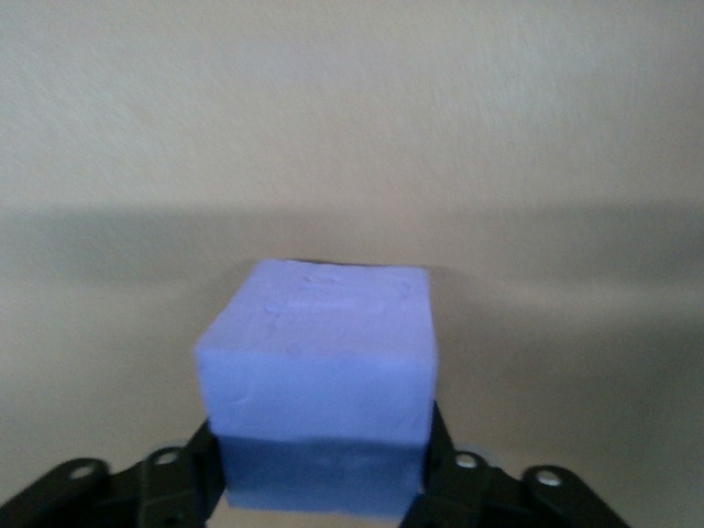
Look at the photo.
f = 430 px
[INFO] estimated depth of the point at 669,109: 6.0 inches.
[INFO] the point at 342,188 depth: 6.3 inches.
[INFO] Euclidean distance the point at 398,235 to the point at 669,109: 4.2 inches.
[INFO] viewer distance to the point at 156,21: 5.9 inches.
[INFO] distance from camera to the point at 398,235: 6.5 inches.
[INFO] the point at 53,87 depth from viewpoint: 6.1 inches.
